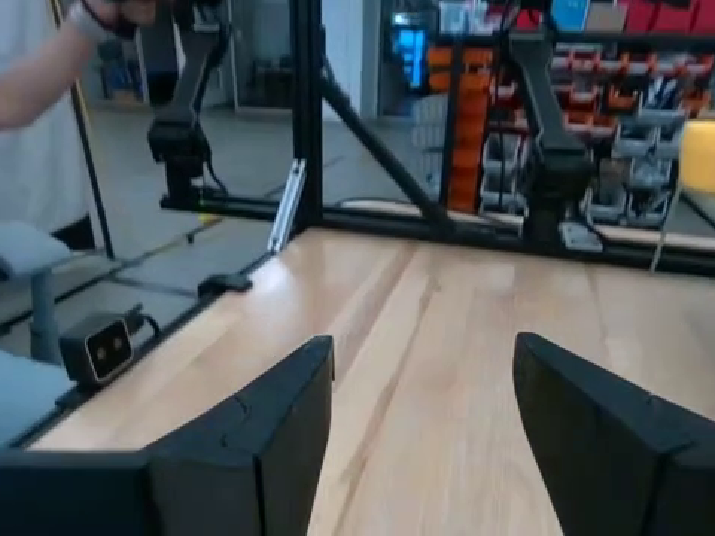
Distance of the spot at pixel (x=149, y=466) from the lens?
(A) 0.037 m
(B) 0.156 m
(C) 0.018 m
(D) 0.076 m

A

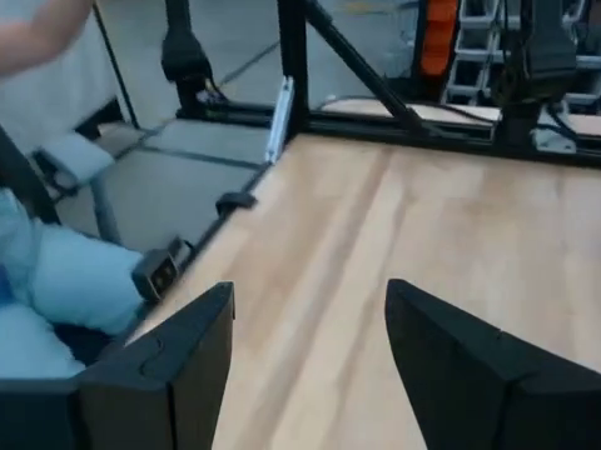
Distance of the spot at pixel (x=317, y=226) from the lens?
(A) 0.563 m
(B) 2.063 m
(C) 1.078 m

A

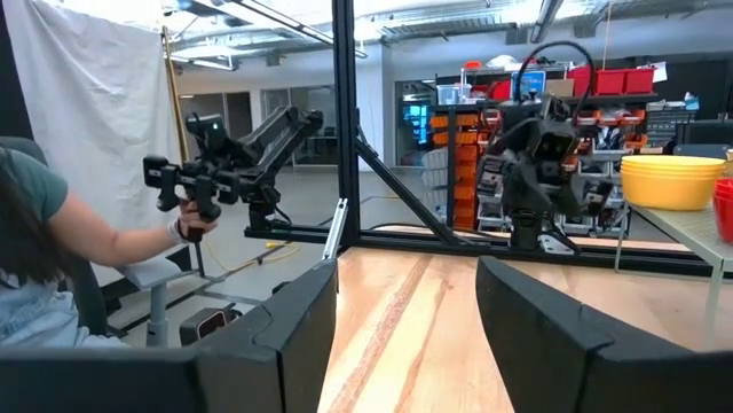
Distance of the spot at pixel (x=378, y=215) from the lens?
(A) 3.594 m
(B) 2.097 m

A

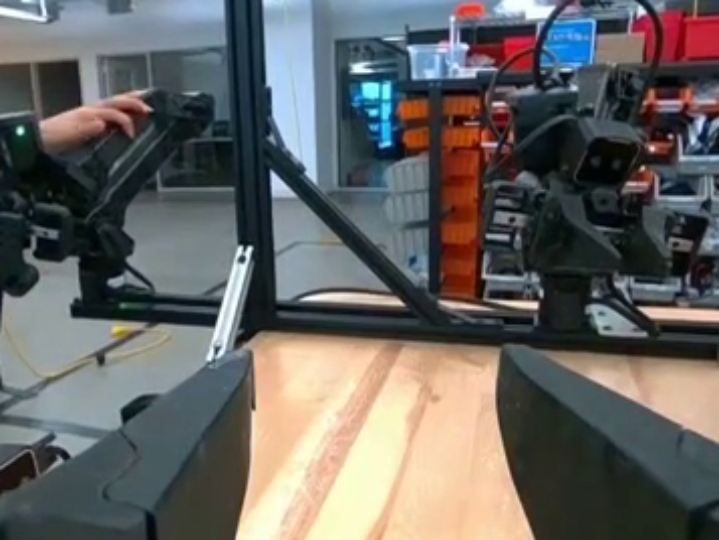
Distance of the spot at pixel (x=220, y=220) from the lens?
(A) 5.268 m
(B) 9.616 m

A

